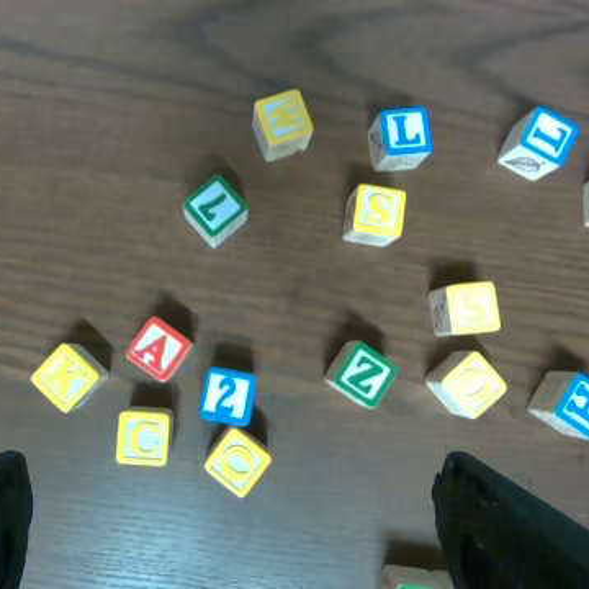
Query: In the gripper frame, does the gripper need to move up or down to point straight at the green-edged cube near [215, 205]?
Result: Down.
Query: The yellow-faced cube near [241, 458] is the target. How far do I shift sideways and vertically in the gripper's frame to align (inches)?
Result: 0.3 in right, 5.9 in down.
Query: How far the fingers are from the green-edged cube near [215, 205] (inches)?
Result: About 9.7 in.
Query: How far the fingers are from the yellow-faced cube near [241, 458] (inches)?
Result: About 8.8 in.
